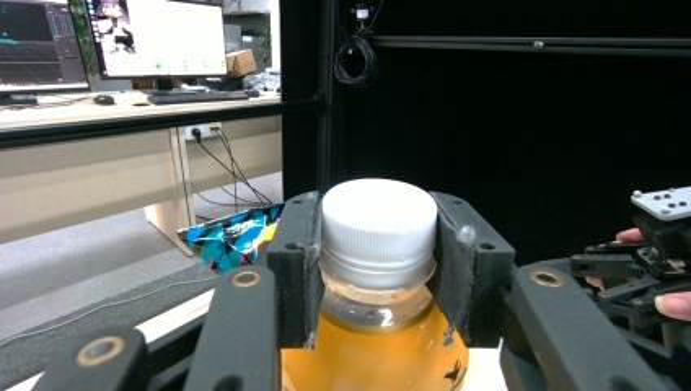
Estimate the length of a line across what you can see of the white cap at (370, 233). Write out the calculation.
True size ≈ 2.7 cm
Opposite edges: (322, 232), (433, 236)
Size in pixels = sqrt((433 - 322)^2 + (236 - 232)^2) = 111 px
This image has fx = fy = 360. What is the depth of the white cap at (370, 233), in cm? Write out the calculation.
Distance from the camera = focal length * true size / size in pixels = 360 * 2.7 / 111 = 8.8 cm
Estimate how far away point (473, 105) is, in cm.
115.4
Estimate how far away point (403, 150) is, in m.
1.36
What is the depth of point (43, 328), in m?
1.27
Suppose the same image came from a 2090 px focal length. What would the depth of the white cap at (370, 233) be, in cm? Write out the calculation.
Distance from the camera = focal length * true size / size in pixels = 2090 * 2.7 / 111 = 50.8 cm
